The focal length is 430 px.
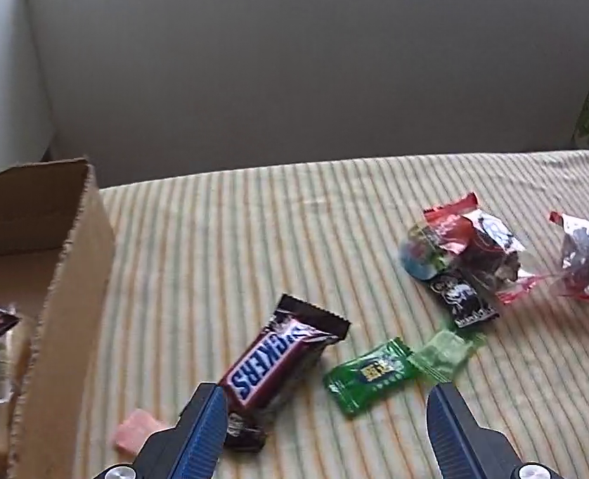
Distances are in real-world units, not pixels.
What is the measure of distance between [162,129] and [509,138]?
0.71 m

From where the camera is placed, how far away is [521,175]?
0.34 metres

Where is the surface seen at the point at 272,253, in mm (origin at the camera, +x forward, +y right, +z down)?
(265, -14, 8)

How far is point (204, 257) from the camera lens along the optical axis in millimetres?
261

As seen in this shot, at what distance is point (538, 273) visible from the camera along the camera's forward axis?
254 millimetres

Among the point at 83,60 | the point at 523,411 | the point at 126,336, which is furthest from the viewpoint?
the point at 83,60

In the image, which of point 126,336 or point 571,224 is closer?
point 126,336

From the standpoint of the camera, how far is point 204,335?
0.22m

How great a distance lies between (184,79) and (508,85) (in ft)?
2.02

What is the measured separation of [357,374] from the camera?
0.653 ft

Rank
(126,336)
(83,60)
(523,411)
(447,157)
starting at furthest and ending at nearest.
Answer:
(83,60), (447,157), (126,336), (523,411)

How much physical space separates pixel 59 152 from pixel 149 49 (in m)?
0.25

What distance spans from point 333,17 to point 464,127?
359 millimetres

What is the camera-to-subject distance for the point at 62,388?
161mm

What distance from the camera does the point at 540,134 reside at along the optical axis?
2.791ft

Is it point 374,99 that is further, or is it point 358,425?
point 374,99

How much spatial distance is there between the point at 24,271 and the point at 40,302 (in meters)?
0.04

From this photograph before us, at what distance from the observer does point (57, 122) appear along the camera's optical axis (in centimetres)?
66.3

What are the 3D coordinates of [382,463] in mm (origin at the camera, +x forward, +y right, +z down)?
(169, 38, 98)

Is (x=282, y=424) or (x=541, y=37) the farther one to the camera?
(x=541, y=37)

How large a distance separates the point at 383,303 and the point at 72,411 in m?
0.17

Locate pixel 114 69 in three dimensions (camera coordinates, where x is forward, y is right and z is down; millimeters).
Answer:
(628, -296, -282)

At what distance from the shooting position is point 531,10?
0.65 m
